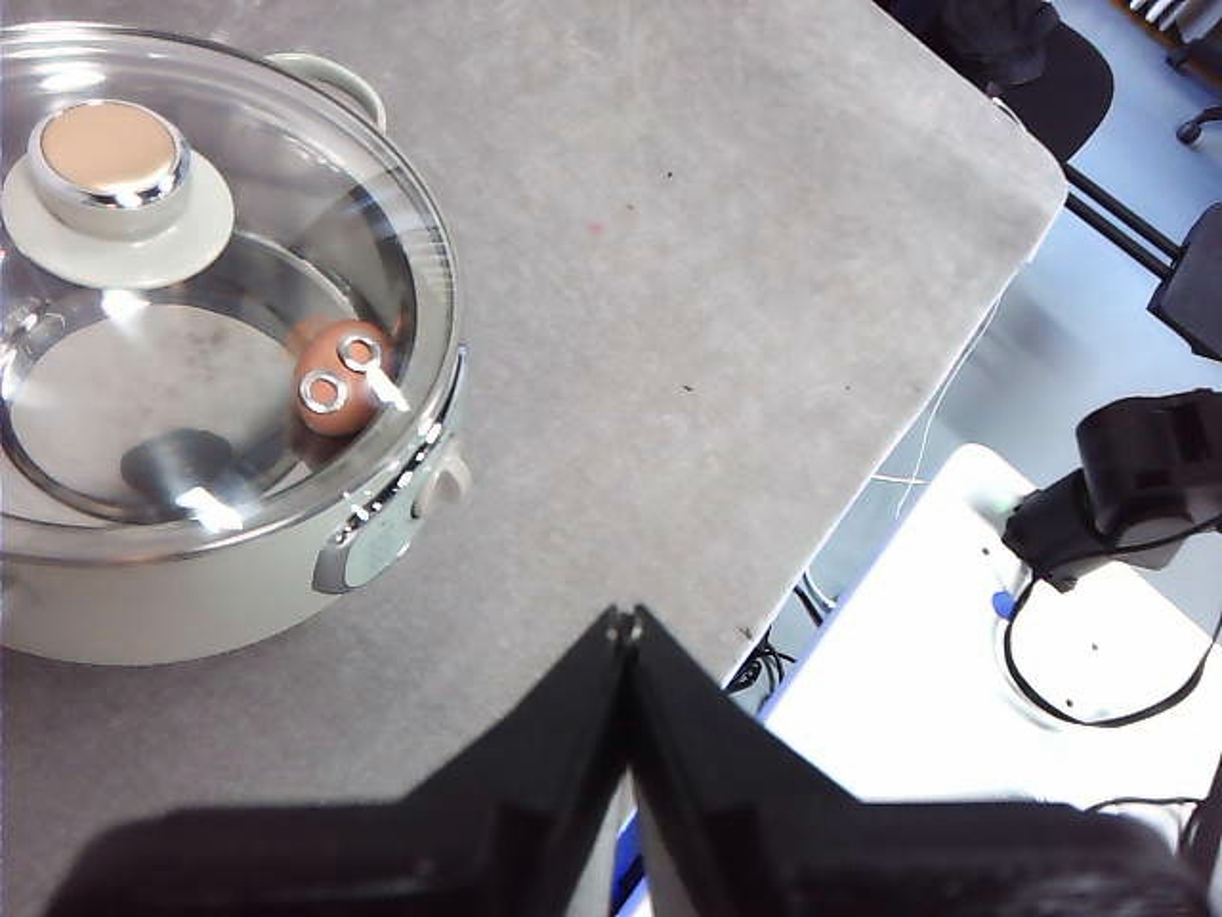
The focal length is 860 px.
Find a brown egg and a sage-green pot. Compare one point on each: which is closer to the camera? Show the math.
Brown egg: at (329, 352), depth ≈ 33.4 cm
Sage-green pot: at (172, 583), depth ≈ 29.9 cm
Comparison: 29.9 < 33.4
Answer: sage-green pot
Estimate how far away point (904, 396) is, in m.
0.617
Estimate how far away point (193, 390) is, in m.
0.433
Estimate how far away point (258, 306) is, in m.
0.445
